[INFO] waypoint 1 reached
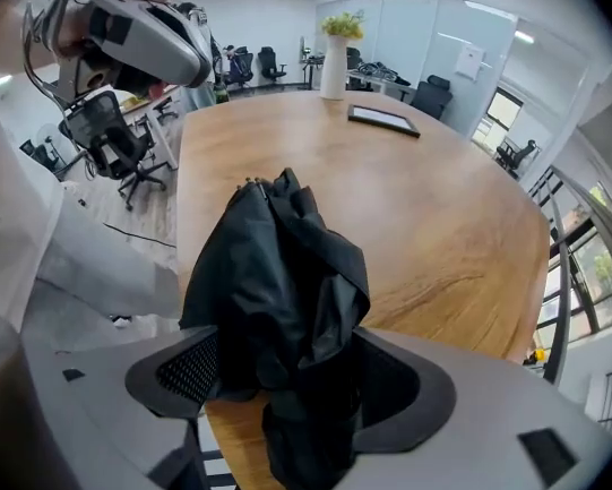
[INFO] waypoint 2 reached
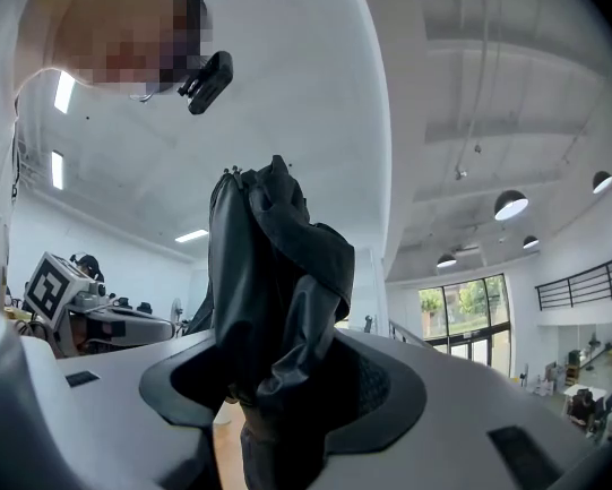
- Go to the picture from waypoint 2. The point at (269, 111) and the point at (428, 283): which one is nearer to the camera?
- The point at (269, 111).
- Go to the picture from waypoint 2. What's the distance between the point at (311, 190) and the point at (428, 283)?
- About 194 inches.
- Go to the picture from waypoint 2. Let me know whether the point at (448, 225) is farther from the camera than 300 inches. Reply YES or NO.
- NO.
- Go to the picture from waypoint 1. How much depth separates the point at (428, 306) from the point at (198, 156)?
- About 5 inches.
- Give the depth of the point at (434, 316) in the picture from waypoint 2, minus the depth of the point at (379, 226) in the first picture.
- 187 inches.
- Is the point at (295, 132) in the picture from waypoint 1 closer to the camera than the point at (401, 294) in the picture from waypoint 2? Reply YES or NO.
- YES.
